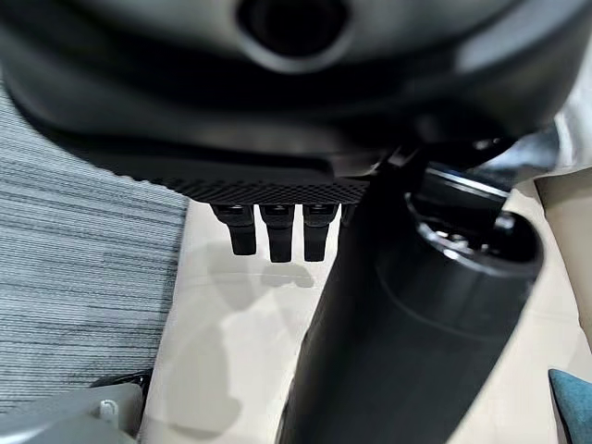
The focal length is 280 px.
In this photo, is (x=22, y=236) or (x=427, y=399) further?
(x=22, y=236)

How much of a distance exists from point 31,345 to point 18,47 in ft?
2.510

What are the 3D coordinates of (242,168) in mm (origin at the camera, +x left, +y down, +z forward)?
(14, -14, 60)

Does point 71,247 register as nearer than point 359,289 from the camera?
No

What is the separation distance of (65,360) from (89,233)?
266 mm

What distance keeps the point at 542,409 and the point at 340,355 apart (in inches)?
16.71

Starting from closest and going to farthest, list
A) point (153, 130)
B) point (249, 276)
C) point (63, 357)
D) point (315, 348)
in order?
point (153, 130)
point (315, 348)
point (249, 276)
point (63, 357)

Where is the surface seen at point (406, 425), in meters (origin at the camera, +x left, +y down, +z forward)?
(-0.024, 0.048, 0.071)

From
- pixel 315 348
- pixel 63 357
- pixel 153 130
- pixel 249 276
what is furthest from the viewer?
pixel 63 357

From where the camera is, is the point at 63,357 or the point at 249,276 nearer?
the point at 249,276

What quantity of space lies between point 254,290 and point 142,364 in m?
0.526

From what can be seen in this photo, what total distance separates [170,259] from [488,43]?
0.738m

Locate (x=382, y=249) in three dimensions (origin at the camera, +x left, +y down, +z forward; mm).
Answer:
(-16, 4, 61)

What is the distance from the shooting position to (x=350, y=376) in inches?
2.80

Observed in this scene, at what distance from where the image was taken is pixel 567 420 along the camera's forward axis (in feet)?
1.064

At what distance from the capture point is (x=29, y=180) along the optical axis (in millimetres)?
616

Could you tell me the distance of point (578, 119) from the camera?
16.48 inches

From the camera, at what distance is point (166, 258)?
26.54 inches

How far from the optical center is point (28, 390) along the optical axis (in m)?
0.532

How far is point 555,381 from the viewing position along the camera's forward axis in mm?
346

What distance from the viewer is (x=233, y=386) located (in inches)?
8.75

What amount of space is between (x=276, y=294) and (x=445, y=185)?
21.1 cm

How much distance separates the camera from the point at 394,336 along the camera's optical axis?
0.062 m
